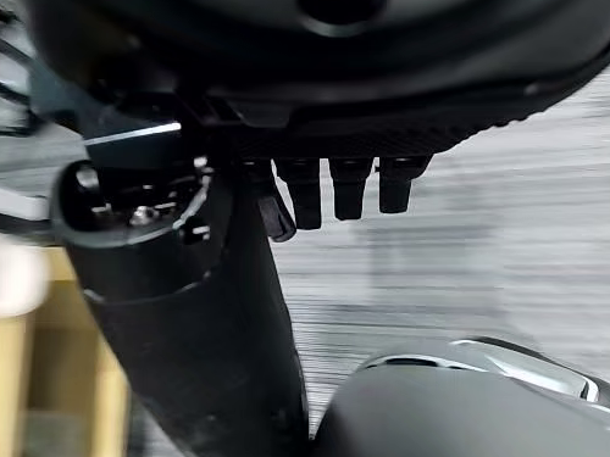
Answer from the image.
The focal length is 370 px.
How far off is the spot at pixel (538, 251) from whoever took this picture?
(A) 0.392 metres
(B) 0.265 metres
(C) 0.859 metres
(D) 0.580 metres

D

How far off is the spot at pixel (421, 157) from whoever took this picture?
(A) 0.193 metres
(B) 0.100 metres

B

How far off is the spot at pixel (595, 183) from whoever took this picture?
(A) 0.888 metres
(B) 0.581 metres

B

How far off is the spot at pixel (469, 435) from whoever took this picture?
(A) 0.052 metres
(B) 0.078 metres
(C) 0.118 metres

B

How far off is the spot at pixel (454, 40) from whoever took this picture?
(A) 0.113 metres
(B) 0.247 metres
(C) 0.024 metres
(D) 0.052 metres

D

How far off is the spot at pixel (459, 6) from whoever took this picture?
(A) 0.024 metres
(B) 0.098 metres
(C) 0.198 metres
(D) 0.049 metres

D

